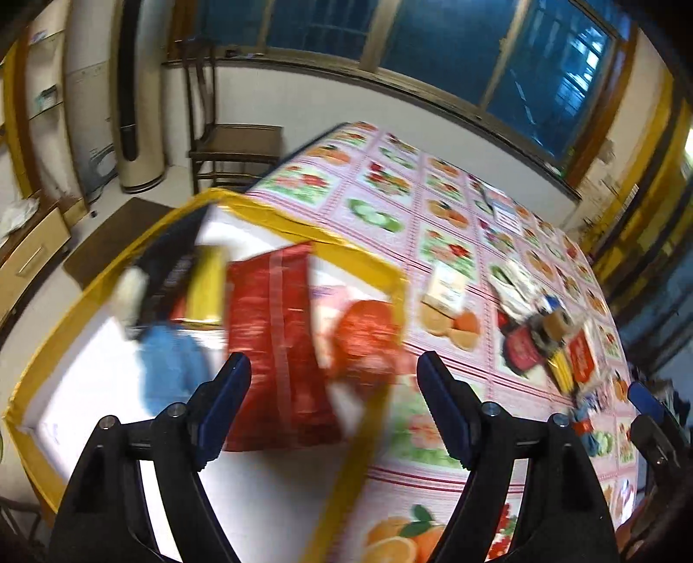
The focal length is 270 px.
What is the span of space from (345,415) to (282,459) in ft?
0.193

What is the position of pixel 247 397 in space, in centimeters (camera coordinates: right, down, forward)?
(-5.4, 7.1, 15.2)

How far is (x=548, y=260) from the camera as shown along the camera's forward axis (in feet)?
1.555

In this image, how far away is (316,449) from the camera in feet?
0.538

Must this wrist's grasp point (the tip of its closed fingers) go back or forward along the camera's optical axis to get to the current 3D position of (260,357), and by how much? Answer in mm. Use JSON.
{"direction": "forward", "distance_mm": 35}

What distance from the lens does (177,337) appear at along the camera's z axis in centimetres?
15.9

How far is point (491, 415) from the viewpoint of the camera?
6.7 cm

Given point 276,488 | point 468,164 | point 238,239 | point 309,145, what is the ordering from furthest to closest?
1. point 468,164
2. point 309,145
3. point 238,239
4. point 276,488

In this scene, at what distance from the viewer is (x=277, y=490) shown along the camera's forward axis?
0.450 ft

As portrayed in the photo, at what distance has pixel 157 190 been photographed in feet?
4.806

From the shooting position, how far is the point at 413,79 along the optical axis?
1054 millimetres

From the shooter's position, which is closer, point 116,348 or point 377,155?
point 116,348

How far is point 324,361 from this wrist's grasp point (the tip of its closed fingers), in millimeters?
56

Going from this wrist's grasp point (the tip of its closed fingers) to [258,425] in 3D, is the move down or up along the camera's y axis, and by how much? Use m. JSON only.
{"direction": "down", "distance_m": 0.052}

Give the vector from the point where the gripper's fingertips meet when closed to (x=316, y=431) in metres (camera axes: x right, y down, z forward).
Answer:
(-0.010, 0.055, 0.014)

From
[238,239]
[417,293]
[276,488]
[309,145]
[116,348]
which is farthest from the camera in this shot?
[309,145]

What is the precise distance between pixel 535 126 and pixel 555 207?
19.06 inches

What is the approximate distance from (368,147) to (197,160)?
83.9cm

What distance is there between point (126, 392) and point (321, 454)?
15.4cm

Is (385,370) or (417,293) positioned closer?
(385,370)

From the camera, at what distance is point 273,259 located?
0.704ft

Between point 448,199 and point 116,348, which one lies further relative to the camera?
point 448,199

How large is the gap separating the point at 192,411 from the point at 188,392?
0.083m

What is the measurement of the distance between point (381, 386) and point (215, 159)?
1.140 metres

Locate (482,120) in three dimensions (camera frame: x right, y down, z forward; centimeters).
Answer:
(79.3, -87.0, 105.6)

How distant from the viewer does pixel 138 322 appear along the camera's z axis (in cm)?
13.6

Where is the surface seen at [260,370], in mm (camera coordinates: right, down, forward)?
(-46, 55, 161)
